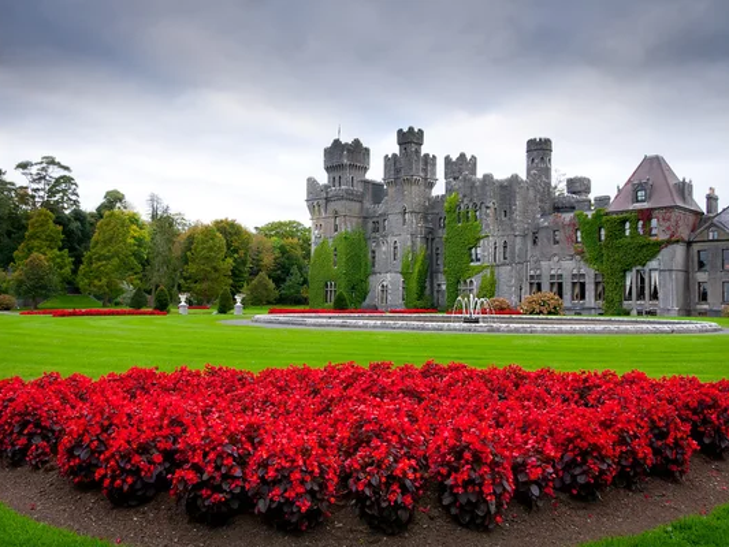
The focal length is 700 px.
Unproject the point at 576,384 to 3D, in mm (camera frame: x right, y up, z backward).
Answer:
(3151, -1658, -10495)

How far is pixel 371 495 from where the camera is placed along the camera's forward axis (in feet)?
21.3

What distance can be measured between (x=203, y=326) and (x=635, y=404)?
27599 mm

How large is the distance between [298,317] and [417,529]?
30397mm

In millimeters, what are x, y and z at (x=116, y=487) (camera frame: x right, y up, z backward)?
(-2526, -2184, -7085)

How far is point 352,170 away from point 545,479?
207 feet

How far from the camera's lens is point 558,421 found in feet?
26.1

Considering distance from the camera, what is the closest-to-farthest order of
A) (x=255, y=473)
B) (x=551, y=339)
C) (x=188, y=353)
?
(x=255, y=473) < (x=188, y=353) < (x=551, y=339)

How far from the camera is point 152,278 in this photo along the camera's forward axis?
69687mm

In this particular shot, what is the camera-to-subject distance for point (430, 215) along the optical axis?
66171mm

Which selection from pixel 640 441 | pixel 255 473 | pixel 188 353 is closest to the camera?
pixel 255 473

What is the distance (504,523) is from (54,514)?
15.2 feet

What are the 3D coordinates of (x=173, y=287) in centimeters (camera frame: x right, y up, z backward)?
(-2016, -151, -7322)

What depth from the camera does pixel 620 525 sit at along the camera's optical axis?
7159mm

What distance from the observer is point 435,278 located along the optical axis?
6568 centimetres

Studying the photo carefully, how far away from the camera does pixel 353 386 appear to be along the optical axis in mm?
10069

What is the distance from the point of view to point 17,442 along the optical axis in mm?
8206

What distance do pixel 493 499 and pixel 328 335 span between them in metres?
20.4

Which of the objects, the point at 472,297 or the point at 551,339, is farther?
the point at 472,297

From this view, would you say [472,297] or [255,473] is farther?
[472,297]

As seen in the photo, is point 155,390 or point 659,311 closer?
point 155,390

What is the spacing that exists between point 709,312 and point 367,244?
3083cm

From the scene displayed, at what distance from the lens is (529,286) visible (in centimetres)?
5829
